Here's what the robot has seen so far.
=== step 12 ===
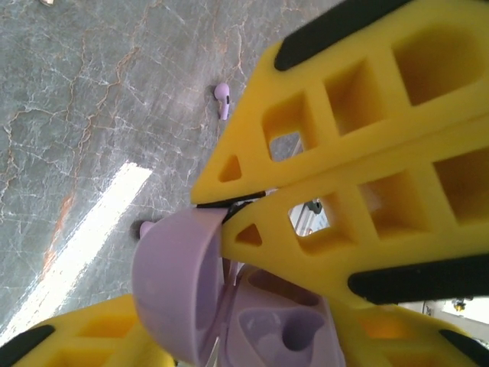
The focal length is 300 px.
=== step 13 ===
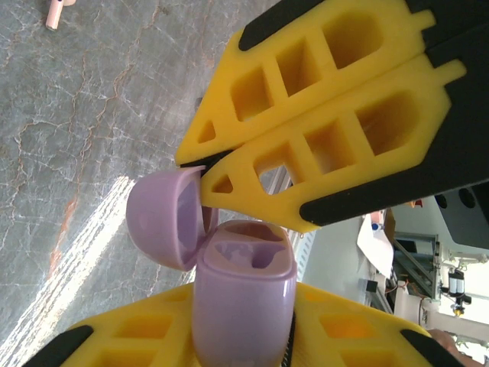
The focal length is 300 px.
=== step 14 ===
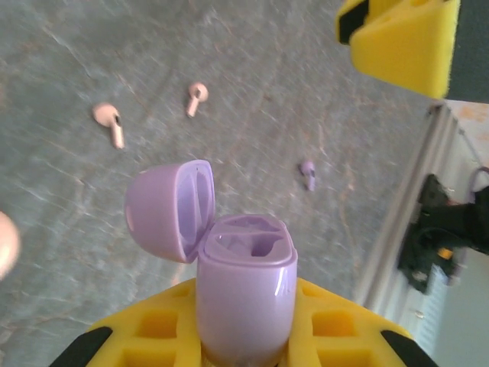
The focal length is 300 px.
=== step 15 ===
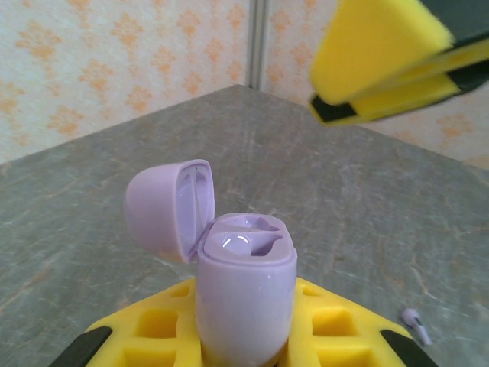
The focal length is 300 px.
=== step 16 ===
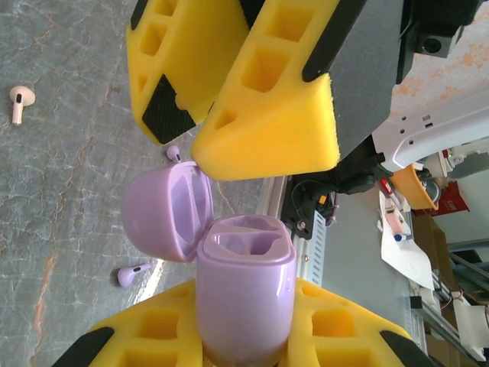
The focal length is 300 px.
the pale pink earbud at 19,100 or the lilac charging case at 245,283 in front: the lilac charging case
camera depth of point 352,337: 62 mm
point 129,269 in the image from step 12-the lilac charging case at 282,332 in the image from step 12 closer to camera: the lilac charging case at 282,332 in the image from step 12
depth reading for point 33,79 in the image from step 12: 163 mm
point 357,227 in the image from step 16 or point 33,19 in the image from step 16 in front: point 33,19 in the image from step 16
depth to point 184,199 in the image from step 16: 70 mm
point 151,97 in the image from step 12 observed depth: 223 mm
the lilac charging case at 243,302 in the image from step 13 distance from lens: 52 mm
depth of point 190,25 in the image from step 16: 91 mm
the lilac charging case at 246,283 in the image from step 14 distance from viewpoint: 52 mm
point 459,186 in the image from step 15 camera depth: 470 mm
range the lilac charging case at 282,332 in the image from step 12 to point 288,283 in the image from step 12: 11 mm
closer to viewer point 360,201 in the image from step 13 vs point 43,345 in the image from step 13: point 360,201 in the image from step 13
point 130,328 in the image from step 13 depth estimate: 65 mm
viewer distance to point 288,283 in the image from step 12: 67 mm
